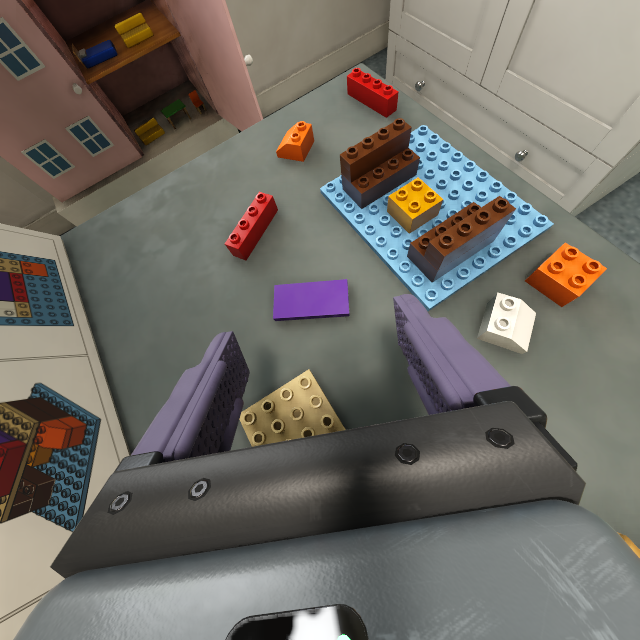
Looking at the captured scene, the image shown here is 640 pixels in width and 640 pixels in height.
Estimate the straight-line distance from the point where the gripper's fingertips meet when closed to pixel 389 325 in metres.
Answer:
0.097

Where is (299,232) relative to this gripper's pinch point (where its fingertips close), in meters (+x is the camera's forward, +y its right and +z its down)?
(0.123, -0.018, -0.093)

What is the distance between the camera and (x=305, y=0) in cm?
123.4

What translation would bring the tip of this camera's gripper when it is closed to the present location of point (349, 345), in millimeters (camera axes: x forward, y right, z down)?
(76, 25, 11)

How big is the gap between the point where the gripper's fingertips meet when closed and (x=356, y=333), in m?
0.085

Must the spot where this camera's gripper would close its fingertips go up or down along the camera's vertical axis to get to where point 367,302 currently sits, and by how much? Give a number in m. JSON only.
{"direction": "up", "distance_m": 0.023}

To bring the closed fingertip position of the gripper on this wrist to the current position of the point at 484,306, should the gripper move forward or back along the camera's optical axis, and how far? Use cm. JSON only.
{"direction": "forward", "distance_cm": 7.3}

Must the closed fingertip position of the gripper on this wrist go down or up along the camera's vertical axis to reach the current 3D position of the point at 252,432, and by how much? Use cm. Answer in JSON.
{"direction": "down", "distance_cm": 7.3}

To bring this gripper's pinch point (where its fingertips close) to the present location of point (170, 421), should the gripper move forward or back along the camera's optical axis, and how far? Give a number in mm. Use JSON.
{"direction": "back", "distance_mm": 58}

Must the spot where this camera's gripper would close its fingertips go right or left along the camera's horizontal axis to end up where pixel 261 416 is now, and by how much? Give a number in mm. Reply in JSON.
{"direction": "left", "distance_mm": 42}

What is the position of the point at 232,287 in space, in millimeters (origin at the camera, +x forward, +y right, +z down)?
(264, -80, -30)

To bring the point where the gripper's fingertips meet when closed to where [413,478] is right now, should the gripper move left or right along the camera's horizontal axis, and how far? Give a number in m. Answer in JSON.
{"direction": "right", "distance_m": 0.018}

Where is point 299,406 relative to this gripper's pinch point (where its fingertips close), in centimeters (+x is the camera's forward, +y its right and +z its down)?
(5.9, -1.4, 5.5)

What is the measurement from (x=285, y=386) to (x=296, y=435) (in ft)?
0.118

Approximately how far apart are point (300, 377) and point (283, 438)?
0.045 m

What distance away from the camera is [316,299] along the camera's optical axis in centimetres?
24.1

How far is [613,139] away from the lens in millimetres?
766

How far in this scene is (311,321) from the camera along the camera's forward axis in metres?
0.242

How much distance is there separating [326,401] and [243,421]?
62 mm

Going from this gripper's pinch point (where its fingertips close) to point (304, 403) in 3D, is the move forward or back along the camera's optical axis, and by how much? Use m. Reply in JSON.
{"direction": "forward", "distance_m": 0.059}
